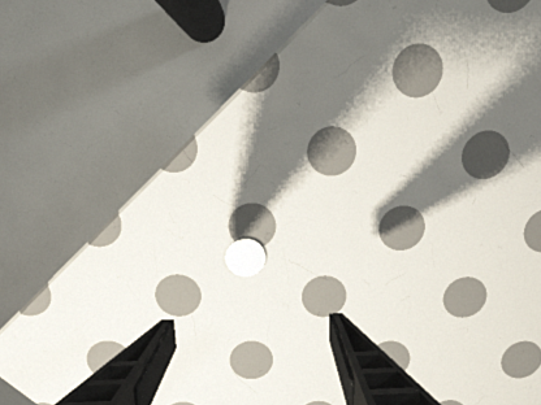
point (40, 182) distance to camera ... 33 inches
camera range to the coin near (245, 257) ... 8 inches
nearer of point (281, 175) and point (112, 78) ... point (281, 175)
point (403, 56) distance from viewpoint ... 7 inches
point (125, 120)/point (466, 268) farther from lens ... point (125, 120)
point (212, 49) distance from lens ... 30 inches
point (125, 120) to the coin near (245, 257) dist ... 28 inches
